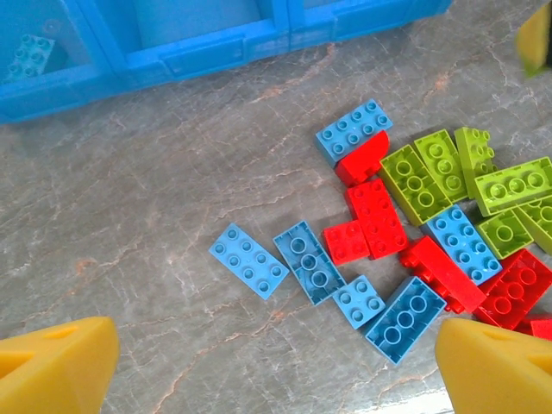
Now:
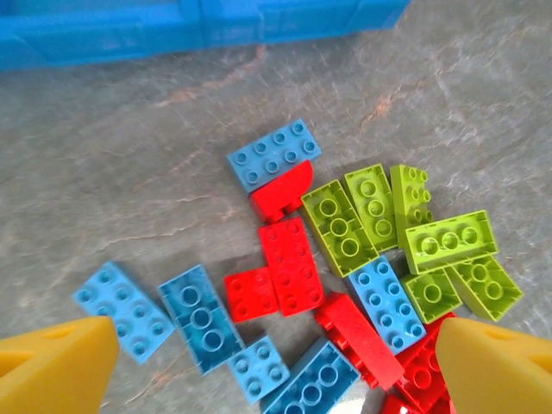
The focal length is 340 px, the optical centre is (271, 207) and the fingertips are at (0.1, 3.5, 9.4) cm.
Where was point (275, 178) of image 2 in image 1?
[357, 148]
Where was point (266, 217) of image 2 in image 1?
[351, 181]
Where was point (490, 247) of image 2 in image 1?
out of view
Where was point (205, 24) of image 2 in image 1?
[291, 32]
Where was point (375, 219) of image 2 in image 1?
[445, 176]
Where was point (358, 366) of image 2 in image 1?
[443, 296]
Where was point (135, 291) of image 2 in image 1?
[255, 243]
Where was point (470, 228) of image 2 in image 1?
[535, 173]
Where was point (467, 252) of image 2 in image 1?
[534, 195]
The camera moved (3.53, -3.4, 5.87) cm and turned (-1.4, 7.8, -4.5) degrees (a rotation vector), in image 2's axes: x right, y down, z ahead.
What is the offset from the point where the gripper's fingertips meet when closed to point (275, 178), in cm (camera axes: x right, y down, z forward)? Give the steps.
Match in image 1: (357, 148)
Lens distortion: small
With the camera's turn undone = (357, 148) rotated by (1.4, -7.8, 4.5) degrees = (314, 146)
Shift in x = 314 - 275 = 39 px
Pixels from centre = 314 - 271 = 43 px
Depth = (focal length * move right - pixels from centre * move ahead) / shift = (340 * 3.53 - 43 * 5.87) / 39 = (1200.2 - 252.41) / 39 = 947.79 / 39 = 24.3 cm
Right of the camera = (x - centre x) * depth / focal length = (275 - 271) * 24.3 / 340 = 0.3 cm
Down from the camera = (y - centre y) * depth / focal length = (178 - 207) * 24.3 / 340 = -2.1 cm
Offset = (right, down, depth) - fingertips = (0.3, -2.1, 24.3) - (0.1, 3.5, 9.4) = (0.2, -5.6, 14.9) cm
Between the fingers? no
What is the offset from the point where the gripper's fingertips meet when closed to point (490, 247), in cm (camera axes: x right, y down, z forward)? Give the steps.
Match in image 1: out of view, so can't triangulate
Estimated depth: about 24.0 cm
Right of the camera: about 15.6 cm
Down from the camera: about 2.9 cm
Offset = (right, down, depth) - fingertips = (15.6, 2.9, 24.0) - (0.1, 3.5, 9.4) = (15.5, -0.6, 14.6) cm
Between the fingers? no
